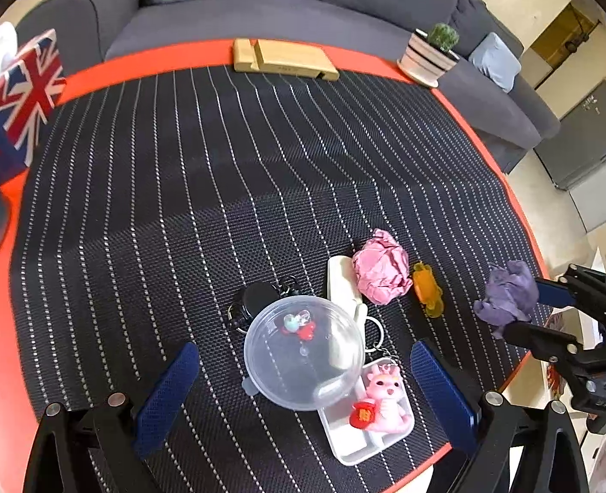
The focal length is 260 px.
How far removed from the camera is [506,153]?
1.141 m

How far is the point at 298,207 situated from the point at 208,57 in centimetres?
24.8

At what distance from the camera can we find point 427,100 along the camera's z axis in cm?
35.7

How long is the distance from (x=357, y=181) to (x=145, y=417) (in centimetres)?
20.6

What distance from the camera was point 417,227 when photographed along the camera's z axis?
0.217 metres

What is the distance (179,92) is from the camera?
211 mm

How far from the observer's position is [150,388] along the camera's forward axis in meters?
0.068

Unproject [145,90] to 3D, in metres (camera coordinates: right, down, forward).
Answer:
(-0.161, -0.166, 0.202)

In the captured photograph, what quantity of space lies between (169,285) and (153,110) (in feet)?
0.562

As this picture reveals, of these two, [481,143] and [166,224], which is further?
[481,143]

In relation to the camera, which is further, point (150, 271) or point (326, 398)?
point (150, 271)

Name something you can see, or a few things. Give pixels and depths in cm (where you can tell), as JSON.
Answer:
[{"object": "orange trinket", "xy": [428, 289], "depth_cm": 17.9}, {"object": "white tray", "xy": [358, 446], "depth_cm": 12.0}, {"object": "clear plastic container", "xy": [304, 351]}, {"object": "crumpled pink paper wad", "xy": [381, 266], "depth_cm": 15.3}, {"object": "black keychain", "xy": [254, 300], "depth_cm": 14.2}, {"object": "white holder", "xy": [343, 279], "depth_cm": 16.5}]

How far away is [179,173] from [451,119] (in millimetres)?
416

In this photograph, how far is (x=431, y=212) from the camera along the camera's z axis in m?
0.231

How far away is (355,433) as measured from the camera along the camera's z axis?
4.87 inches

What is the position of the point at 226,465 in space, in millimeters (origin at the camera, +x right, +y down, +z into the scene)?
(-44, 123, 106)

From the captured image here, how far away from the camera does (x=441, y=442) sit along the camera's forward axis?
141mm
